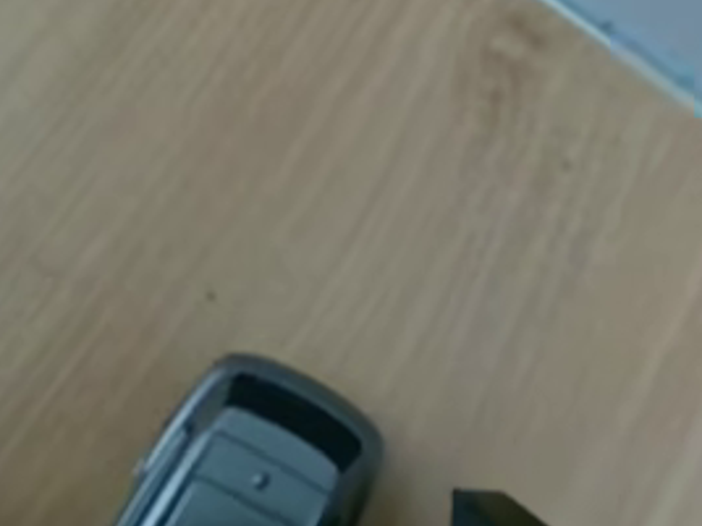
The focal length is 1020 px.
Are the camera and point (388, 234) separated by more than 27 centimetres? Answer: no
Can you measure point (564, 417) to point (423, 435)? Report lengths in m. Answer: 0.020 metres
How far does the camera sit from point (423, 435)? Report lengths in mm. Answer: 140 millimetres
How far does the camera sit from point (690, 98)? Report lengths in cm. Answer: 15.5 centimetres
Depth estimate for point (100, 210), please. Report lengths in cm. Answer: 13.7 centimetres
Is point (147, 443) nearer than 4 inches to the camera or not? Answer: no
